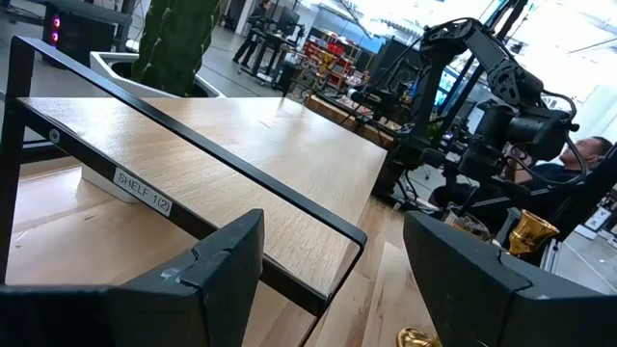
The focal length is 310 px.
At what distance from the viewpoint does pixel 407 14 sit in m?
2.865

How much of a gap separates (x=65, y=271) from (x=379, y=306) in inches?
13.00

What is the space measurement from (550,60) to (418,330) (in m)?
3.475

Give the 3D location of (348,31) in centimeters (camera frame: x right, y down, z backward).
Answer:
(35.8, -138.2, -297.1)

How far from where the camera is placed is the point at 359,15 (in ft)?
9.751

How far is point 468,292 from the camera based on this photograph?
0.072m

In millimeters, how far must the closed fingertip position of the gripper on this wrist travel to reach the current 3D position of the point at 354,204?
137

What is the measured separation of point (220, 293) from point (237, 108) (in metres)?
0.316

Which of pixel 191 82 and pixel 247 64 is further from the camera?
pixel 247 64

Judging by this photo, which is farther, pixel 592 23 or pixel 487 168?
pixel 592 23

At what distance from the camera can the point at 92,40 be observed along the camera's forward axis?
2.188m

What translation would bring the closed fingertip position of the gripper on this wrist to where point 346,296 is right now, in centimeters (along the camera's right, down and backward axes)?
(3.3, 12.8, -27.0)

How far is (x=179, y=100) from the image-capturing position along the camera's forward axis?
28.9cm

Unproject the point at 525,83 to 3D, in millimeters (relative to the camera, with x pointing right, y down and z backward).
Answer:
(357, -154, -513)

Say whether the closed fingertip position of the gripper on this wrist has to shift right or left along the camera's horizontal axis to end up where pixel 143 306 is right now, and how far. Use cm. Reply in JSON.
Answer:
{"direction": "left", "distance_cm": 3.1}

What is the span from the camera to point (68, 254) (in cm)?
27.0

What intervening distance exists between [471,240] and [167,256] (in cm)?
30.7

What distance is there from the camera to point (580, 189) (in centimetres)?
57.8

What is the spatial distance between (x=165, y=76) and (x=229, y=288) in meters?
0.324

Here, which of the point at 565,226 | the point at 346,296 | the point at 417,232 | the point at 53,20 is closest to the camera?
the point at 417,232

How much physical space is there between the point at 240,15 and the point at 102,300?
12.629 ft

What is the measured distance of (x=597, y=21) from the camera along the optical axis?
8.755 feet

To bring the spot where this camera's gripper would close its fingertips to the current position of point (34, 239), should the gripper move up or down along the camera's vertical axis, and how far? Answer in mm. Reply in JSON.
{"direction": "down", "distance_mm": 36}

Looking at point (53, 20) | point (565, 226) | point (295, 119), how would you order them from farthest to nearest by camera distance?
point (53, 20)
point (565, 226)
point (295, 119)

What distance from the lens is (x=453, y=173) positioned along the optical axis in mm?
581

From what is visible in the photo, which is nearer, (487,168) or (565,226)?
(487,168)

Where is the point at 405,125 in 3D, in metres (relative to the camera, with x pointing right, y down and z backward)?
(0.223, -0.119, -0.737)
